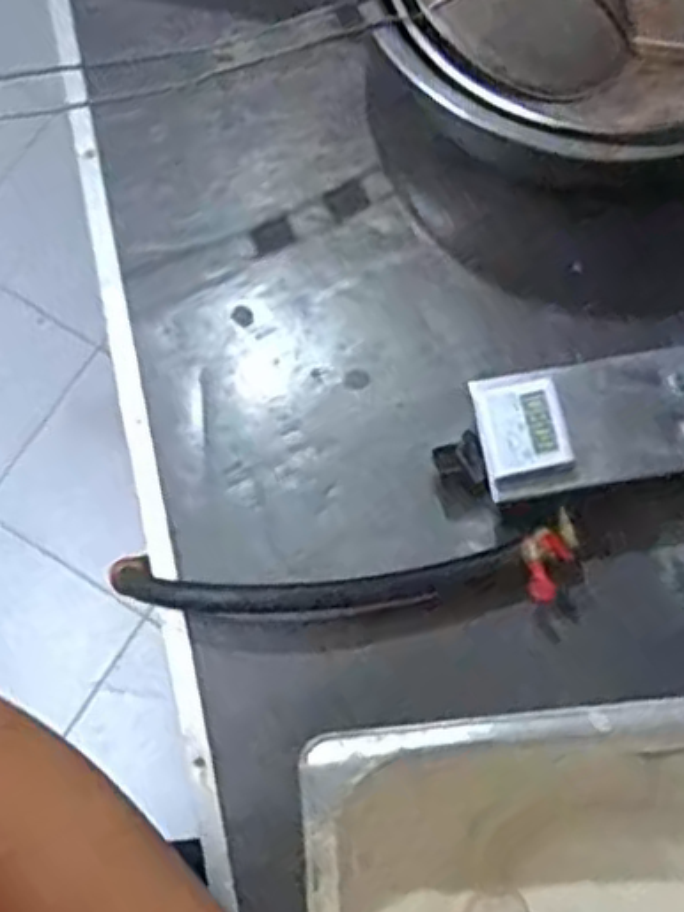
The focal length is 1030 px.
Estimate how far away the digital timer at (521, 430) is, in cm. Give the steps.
Opposite edges: (487, 378), (513, 500)
Actual size ≈ 7.8 cm
Size in pixels = √((513 − 487)² + (500 − 378)²) = 125 px
Depth = focal length × actual size ÷ size in pixels = 1030 × 7.8 ÷ 125 = 64.3 cm
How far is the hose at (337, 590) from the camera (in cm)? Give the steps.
Opposite edges: (109, 580), (505, 564)
Actual size ≈ 26.1 cm
Size in pixels = √((505 − 109)² + (580 − 564)²) = 396 px
Depth = focal length × actual size ÷ size in pixels = 1030 × 26.1 ÷ 396 = 67.9 cm
